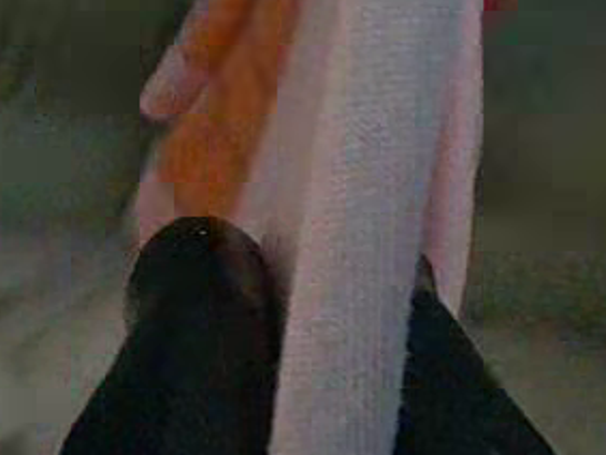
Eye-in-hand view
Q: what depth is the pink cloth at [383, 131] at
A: about 0.064 metres
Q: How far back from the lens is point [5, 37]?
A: about 0.599 metres
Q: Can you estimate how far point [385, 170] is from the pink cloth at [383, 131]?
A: about 0.003 metres
